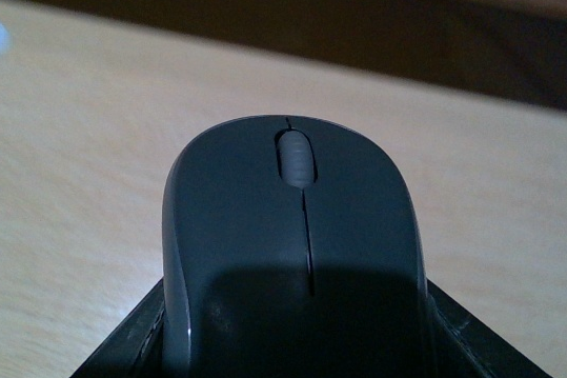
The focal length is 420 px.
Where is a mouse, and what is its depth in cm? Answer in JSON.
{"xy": [298, 334], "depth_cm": 7.0}
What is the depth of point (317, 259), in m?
0.08
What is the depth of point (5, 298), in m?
0.18
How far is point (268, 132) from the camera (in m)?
0.10
